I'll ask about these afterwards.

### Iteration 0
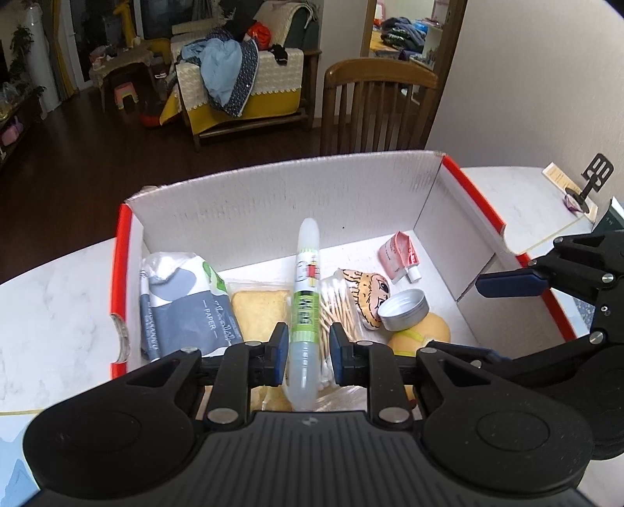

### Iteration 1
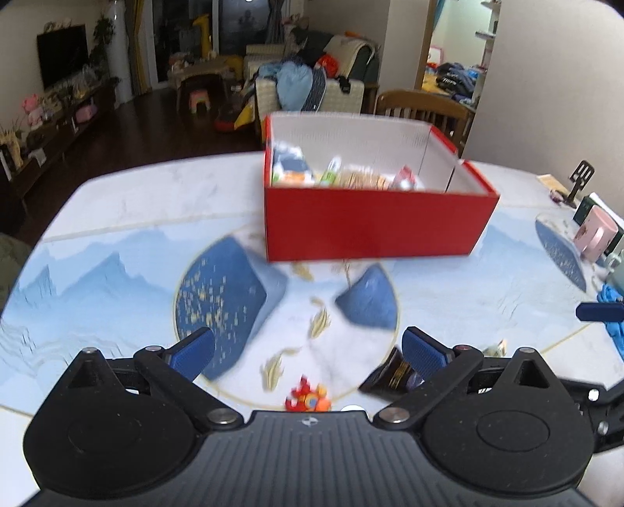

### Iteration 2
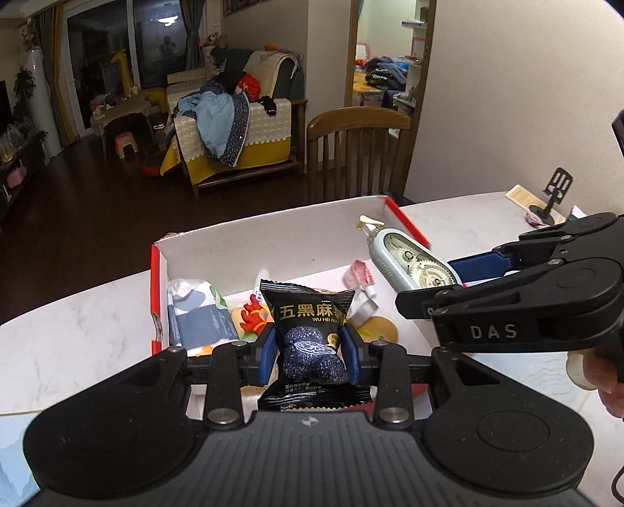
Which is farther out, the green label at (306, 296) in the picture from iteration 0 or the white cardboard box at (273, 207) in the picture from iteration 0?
The white cardboard box is the more distant one.
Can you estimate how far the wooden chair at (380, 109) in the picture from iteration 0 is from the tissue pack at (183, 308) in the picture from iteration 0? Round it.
Roughly 94 cm.
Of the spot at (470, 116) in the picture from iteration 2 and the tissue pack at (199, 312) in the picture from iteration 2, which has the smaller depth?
the tissue pack at (199, 312) in the picture from iteration 2
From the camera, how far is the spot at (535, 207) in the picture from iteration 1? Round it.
50 cm or so.
